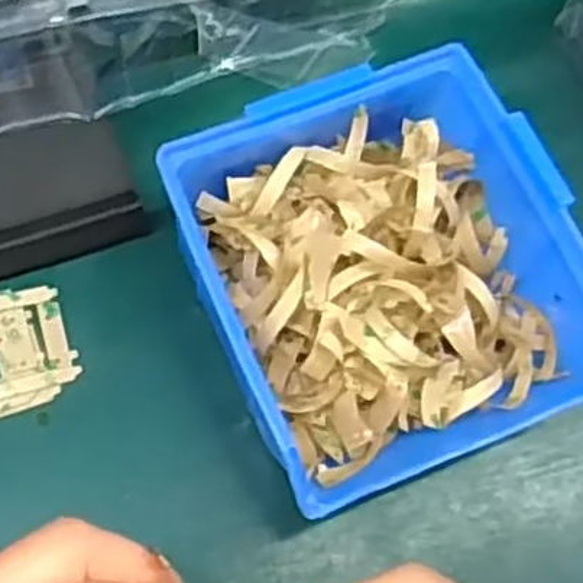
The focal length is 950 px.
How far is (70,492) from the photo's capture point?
0.341 meters

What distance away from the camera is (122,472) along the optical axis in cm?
34.5

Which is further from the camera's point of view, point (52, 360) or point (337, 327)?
point (52, 360)

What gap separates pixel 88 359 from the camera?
0.357m

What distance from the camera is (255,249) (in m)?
0.335

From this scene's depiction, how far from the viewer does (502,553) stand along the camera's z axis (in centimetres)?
35.1

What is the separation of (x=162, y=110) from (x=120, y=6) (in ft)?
0.138

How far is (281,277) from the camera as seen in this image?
32.5cm

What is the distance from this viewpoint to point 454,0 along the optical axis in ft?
1.381

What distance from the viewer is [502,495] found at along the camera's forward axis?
14.18 inches

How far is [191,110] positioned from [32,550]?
0.215 m

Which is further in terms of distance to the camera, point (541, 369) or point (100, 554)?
point (541, 369)

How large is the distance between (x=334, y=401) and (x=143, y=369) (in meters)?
0.075

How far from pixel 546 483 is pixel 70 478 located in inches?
7.00

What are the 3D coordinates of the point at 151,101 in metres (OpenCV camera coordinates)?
(-0.055, -0.074, 0.372)

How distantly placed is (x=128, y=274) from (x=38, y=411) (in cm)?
6.3

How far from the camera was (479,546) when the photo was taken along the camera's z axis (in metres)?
0.350

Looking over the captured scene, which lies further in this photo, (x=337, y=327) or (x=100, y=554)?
(x=337, y=327)

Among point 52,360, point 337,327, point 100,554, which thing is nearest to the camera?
point 100,554

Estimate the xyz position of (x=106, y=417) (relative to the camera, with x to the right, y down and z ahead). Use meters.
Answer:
(-0.069, 0.047, 0.347)

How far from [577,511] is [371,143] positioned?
158 mm

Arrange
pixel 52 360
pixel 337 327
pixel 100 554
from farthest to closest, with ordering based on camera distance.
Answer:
pixel 52 360 > pixel 337 327 > pixel 100 554

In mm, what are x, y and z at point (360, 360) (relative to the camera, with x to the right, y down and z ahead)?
(24, 24, 327)
